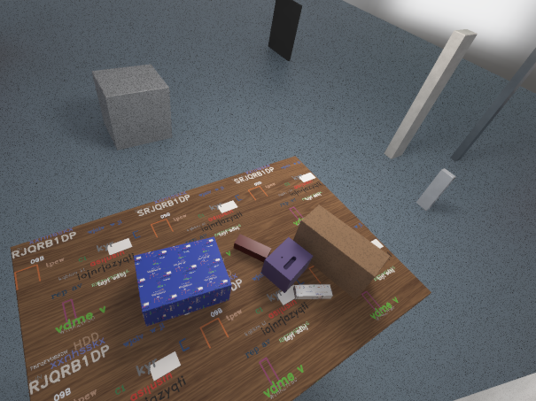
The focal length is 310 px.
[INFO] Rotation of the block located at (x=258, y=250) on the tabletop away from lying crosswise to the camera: 22°
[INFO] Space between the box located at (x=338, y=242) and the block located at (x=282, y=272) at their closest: 23 mm
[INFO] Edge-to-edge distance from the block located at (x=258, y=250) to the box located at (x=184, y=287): 62 mm
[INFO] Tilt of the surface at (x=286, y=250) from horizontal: 0°
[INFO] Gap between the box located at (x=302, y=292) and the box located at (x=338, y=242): 26 mm
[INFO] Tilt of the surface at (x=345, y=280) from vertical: 0°
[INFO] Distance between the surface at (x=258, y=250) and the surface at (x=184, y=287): 243 mm
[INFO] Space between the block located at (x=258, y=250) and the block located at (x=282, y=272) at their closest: 11 mm
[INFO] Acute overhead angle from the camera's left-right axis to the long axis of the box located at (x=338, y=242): 41°
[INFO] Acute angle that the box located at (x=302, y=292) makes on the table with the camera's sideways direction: 7°
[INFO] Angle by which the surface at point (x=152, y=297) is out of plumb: 90°
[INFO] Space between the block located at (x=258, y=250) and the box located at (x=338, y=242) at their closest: 71 mm
